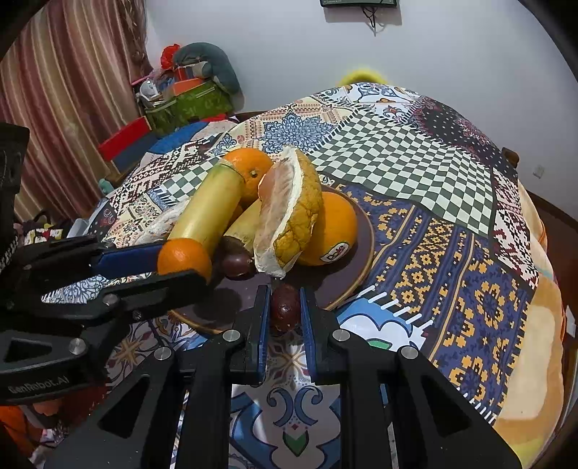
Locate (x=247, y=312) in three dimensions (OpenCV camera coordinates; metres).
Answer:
(-0.015, 0.032, 0.093)

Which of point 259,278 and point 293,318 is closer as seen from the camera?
point 293,318

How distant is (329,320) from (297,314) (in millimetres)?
26

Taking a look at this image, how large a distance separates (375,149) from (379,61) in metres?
1.05

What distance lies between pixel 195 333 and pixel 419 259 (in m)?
0.18

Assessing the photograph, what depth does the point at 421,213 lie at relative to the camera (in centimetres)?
19.1

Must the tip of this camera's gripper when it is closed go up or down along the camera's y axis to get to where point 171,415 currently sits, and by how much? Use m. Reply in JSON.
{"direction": "down", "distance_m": 0.018}

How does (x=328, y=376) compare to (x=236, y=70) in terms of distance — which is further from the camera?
(x=236, y=70)

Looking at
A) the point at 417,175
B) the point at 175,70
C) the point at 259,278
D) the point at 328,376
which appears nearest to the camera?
the point at 328,376

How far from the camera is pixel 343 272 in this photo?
15.0 centimetres

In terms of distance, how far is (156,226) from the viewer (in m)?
0.18

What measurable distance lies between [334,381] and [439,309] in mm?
108

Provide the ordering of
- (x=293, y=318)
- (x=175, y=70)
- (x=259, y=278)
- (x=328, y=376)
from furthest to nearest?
1. (x=175, y=70)
2. (x=259, y=278)
3. (x=293, y=318)
4. (x=328, y=376)

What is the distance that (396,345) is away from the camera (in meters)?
0.12

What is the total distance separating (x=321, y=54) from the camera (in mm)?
932

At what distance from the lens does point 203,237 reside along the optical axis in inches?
5.95

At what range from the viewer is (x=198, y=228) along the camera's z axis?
15.1cm

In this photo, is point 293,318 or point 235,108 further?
point 235,108

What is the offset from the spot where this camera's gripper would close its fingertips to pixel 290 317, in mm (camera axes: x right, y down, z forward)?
(3, 4, -19)

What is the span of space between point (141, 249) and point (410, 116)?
17.64 inches

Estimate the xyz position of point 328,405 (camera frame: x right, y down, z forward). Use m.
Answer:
(0.026, 0.095, 0.100)

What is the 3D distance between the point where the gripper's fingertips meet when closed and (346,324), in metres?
0.04

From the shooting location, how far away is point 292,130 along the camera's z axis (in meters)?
0.36

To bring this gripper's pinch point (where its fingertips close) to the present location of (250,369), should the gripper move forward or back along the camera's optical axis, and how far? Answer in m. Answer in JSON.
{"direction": "back", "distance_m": 0.064}

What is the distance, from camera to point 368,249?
6.18 inches

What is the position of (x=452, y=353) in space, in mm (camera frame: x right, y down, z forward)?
(111, 75, 100)
